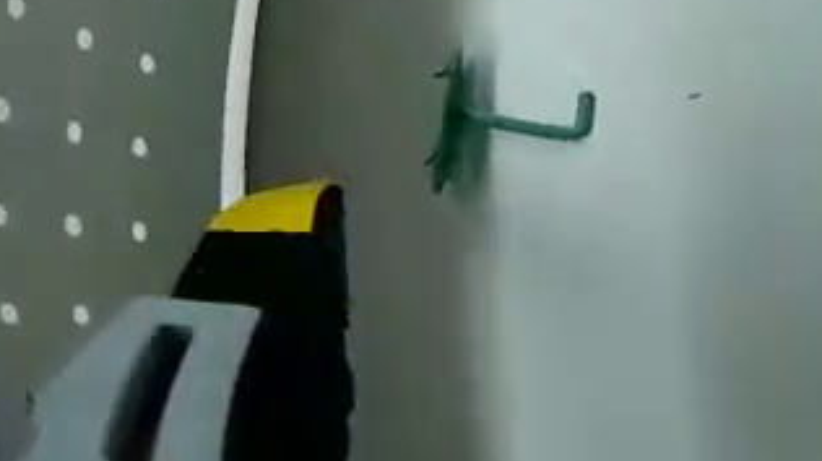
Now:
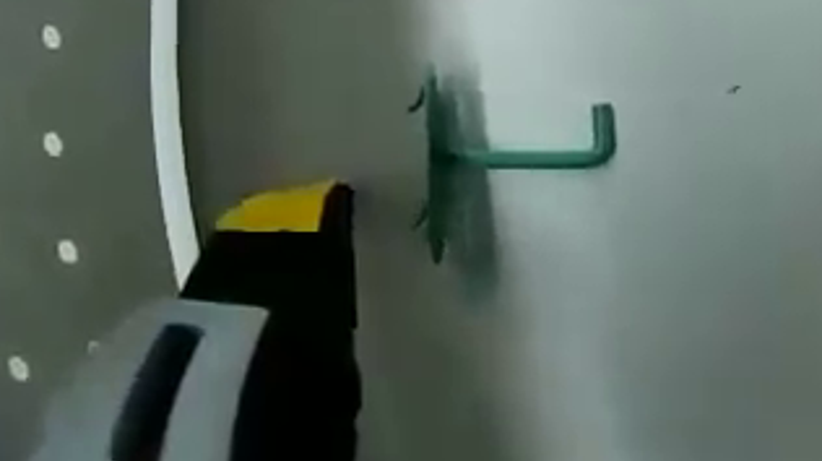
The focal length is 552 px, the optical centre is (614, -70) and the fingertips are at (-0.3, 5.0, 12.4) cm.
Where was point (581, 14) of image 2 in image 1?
[584, 20]
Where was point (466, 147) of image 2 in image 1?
[477, 108]
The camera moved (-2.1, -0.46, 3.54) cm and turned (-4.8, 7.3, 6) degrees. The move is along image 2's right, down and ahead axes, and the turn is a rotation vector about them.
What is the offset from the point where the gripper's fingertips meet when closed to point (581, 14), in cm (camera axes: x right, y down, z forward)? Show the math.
Match in image 1: (584, 20)
Lens distortion: small
Without the rotation = (584, 20) rotated by (4.8, -7.3, -6) degrees = (521, -20)
Disparity in x = 521 − 581 = -60 px
Pixels from centre = 521 − 614 = -93 px
Depth = (focal length × move right − pixels from centre × move ahead) ÷ disparity = (552 × (-2.1) − (-93) × 3.54) ÷ (-60) = (-1159.2 − (-329.22)) ÷ (-60) = -829.98 ÷ (-60) = 13.8 cm
Right of the camera = (x − centre x) × depth ÷ focal length = (581 − 614) × 13.8 ÷ 552 = -0.8 cm
Down from the camera = (y − centre y) × depth ÷ focal length = (14 − (-70)) × 13.8 ÷ 552 = 2.1 cm
From the fingertips = (right, down, depth) − fingertips = (-0.8, 2.1, 13.8) − (-0.3, 5.0, 12.4) = (-0.5, -2.9, 1.4) cm
Between the fingers? no
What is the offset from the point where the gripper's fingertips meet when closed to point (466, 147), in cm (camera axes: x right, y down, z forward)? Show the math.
Match in image 1: (477, 108)
Lens distortion: significant, but it mostly cancels in the depth
Without the rotation = (477, 108) rotated by (4.8, -7.3, -6) degrees = (422, 81)
Disparity in y = 81 − 147 = -66 px
Pixels from centre = 81 − (-70) = 151 px
Depth = (focal length × move down − pixels from centre × move ahead) ÷ disparity = (552 × (-0.46) − 151 × 3.54) ÷ (-66) = (-253.92 − 534.54) ÷ (-66) = -788.46 ÷ (-66) = 11.9 cm
Right of the camera ≈ -3.5 cm
Down from the camera ≈ 5.1 cm
From the fingertips = (right, down, depth) − fingertips = (-3.5, 5.1, 11.9) − (-0.3, 5.0, 12.4) = (-3.2, 0.1, -0.5) cm
Between the fingers? maybe
